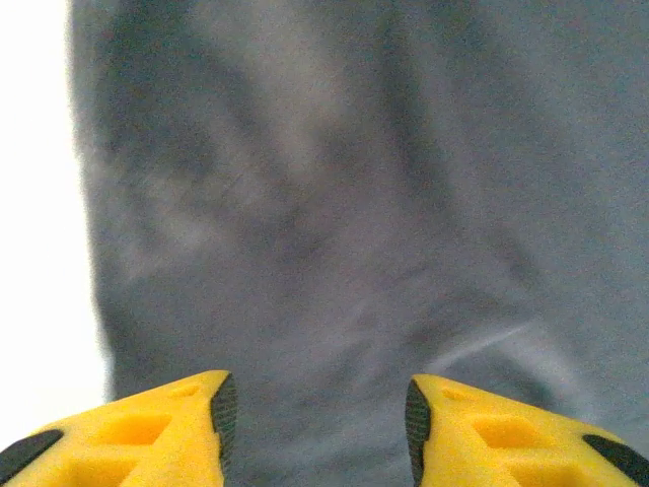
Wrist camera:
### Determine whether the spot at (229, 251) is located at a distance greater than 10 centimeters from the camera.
Yes

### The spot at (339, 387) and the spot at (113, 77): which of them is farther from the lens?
The spot at (339, 387)

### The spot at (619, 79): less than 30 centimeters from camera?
Yes

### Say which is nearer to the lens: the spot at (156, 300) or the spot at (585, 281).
The spot at (156, 300)

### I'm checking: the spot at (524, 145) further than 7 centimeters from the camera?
Yes

